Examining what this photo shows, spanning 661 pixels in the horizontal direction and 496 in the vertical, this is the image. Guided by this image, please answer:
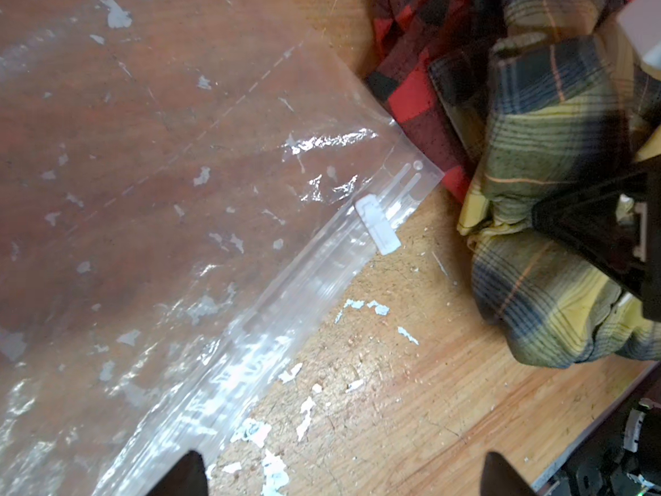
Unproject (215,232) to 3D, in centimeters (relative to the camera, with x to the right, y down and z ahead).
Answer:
(-5.8, -0.7, 19.5)

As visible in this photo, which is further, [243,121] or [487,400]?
[487,400]

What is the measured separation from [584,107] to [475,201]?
71 millimetres

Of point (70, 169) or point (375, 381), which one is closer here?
point (70, 169)

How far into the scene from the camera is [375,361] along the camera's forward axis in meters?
0.232

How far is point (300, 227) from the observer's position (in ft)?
0.706

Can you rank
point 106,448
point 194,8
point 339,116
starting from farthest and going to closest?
point 339,116
point 194,8
point 106,448

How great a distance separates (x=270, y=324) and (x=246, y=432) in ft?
0.173

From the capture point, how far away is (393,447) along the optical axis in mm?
234

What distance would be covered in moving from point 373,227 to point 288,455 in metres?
0.130

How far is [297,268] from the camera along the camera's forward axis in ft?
0.698

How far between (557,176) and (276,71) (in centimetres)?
16.9

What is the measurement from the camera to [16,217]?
6.29 inches

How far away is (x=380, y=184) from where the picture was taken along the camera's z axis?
0.791 feet

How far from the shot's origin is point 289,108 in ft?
0.710

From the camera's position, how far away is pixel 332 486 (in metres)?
0.215

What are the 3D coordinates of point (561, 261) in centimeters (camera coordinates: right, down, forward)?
(13.5, 0.7, 22.0)

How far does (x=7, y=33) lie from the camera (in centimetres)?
16.3

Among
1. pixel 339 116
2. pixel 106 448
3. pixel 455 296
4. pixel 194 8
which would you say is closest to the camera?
pixel 106 448

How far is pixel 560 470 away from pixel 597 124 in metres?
0.262

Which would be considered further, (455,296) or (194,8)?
(455,296)

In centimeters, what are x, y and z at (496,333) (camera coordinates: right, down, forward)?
(12.3, 6.0, 27.9)

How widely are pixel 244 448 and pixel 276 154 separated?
146mm
